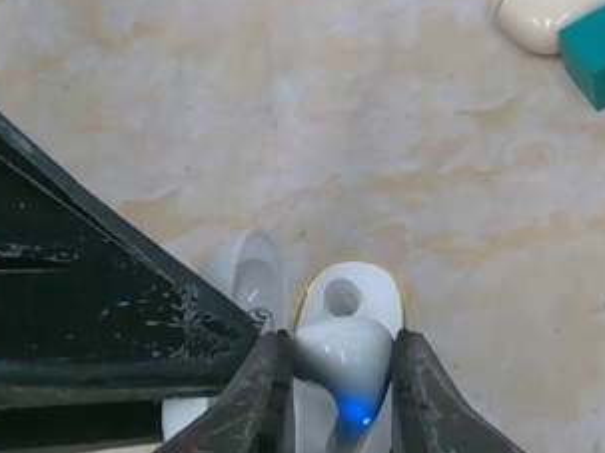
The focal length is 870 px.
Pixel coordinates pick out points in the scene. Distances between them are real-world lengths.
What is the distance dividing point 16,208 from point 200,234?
0.212 metres

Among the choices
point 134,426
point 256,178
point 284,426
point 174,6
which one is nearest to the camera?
point 284,426

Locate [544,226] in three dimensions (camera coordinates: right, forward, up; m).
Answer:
(0.089, 0.313, 0.000)

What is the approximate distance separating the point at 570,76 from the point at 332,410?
0.740ft

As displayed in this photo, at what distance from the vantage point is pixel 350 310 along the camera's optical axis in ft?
0.578

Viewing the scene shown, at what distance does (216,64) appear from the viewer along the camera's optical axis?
0.405 metres

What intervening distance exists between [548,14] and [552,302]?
11.3cm

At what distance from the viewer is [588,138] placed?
1.059ft

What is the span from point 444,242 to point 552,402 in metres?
0.073

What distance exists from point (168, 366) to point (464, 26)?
10.40 inches

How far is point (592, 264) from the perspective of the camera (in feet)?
0.984

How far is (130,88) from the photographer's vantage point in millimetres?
417

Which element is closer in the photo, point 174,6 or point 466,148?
point 466,148

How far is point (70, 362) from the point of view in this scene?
0.462ft

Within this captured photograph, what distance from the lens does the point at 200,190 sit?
375 mm

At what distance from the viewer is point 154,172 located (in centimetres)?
38.9

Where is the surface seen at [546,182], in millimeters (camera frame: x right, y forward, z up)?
(92, 321, 17)

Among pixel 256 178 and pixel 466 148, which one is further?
pixel 256 178

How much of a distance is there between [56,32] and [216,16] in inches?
3.57

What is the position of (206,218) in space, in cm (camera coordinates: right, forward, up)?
(-3.9, 36.7, 0.3)

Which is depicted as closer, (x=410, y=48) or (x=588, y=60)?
(x=588, y=60)

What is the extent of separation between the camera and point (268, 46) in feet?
1.311

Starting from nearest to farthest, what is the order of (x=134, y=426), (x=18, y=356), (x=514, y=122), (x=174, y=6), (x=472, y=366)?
(x=18, y=356)
(x=134, y=426)
(x=472, y=366)
(x=514, y=122)
(x=174, y=6)
